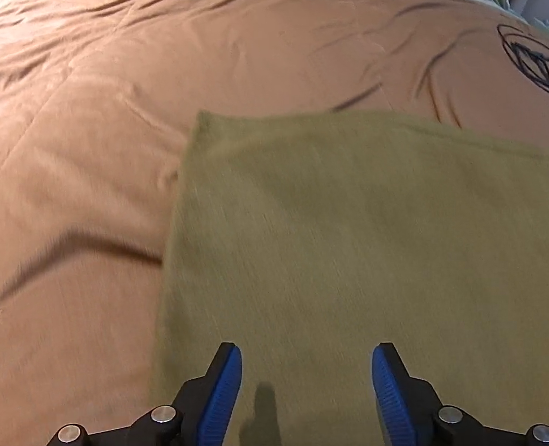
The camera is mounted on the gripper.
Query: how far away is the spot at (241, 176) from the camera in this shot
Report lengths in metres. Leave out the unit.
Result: 0.226
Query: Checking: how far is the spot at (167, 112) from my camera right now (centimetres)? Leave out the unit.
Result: 27.3
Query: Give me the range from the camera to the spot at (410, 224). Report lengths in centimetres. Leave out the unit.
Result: 21.2
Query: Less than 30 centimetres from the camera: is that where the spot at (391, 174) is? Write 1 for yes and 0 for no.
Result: 1
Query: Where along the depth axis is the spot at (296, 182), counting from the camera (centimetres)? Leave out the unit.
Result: 22.4
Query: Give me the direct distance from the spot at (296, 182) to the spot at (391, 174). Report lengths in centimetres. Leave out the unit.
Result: 7.3
